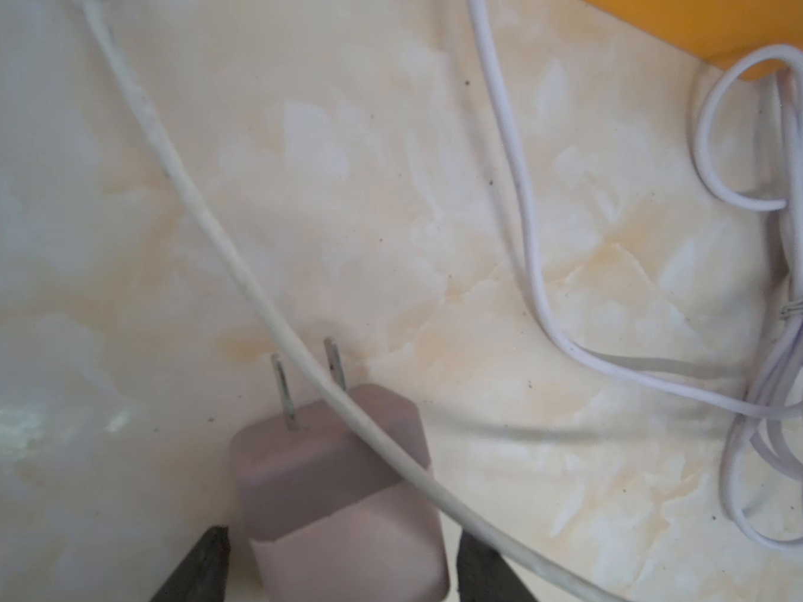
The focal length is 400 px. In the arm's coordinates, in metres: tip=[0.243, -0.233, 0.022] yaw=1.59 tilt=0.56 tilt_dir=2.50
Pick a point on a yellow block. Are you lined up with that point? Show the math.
Yellow block: at (717, 16)
Where the gripper would land: (345, 550)
Error right in the picture ≈ 0.127 m
Error up in the picture ≈ 0.142 m
Picture right, in the arm's axes = (cos(yaw), sin(yaw)) = (cos(1.59), sin(1.59)) = (-0.019, 1.000)
Picture up, in the arm's axes = (-sin(yaw), cos(yaw)) = (-1.000, -0.019)
Move = error right × picture right + error up × picture up = 0.127 × (-0.019, 1.000) + 0.142 × (-1.000, -0.019) = (-0.144, 0.124) m
Target = tip + move = (0.243, -0.233) + (-0.144, 0.124) = (0.099, -0.109) m
Length of the move = √((-0.144)² + 0.124²) = 0.190 m
Lined up (within 0.02 m)? 0.190 ≥ 0.02, so no
